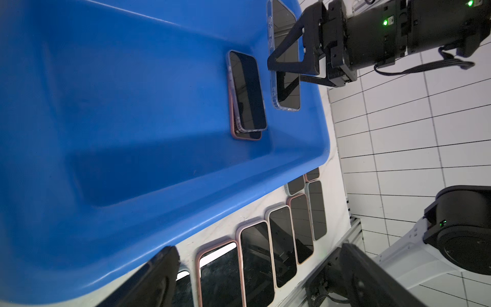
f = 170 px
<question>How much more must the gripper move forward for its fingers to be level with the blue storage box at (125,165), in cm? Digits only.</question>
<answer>12.9</answer>
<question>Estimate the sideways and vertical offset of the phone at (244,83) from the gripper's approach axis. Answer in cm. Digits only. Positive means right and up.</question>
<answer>-1.4, 4.9</answer>
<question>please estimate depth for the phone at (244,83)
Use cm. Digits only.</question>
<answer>34.0</answer>
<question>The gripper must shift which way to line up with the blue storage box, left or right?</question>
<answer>left</answer>
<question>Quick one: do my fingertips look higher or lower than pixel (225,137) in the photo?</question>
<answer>lower</answer>
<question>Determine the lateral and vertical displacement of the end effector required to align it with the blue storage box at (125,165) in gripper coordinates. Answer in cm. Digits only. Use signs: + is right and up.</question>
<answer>-16.4, -2.5</answer>
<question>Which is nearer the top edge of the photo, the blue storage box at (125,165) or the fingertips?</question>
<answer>the blue storage box at (125,165)</answer>
